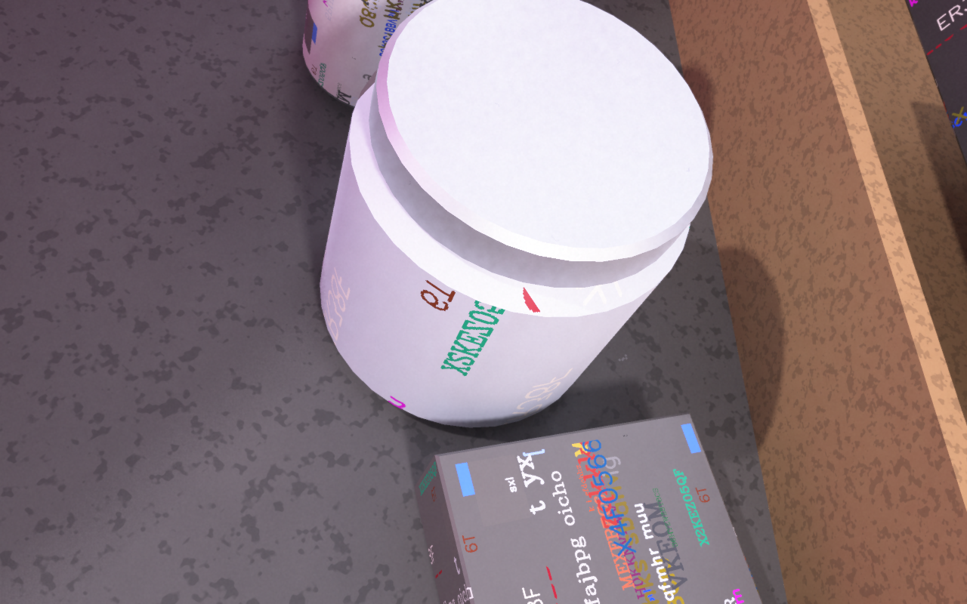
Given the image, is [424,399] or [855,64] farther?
[855,64]

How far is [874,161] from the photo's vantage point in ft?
0.81

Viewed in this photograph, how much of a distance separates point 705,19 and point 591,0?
0.05 metres

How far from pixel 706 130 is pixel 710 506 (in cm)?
9.9

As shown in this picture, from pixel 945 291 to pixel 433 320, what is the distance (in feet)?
0.76

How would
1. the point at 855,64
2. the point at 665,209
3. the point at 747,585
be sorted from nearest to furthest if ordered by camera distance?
the point at 665,209 < the point at 747,585 < the point at 855,64

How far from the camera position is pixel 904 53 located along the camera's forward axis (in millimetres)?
403

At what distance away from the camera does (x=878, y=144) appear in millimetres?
365

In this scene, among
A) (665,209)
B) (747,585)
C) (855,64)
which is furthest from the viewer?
(855,64)

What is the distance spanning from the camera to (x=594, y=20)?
0.21m

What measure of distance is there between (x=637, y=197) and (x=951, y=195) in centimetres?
23.9

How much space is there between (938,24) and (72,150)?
27.7 centimetres

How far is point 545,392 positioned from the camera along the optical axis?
0.24 m

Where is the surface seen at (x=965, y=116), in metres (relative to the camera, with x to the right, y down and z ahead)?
(0.146, -0.056, 0.259)

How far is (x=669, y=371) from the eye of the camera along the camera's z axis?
28.3 cm

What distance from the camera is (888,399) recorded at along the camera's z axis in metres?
0.22

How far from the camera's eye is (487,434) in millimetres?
254

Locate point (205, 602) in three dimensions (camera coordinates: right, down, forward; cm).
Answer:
(-6.9, 7.5, 21.2)

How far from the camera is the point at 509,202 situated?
0.584ft

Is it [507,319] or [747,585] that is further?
[747,585]

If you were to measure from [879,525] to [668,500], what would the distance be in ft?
0.17

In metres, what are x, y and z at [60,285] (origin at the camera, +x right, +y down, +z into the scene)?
(-0.120, -0.005, 0.242)
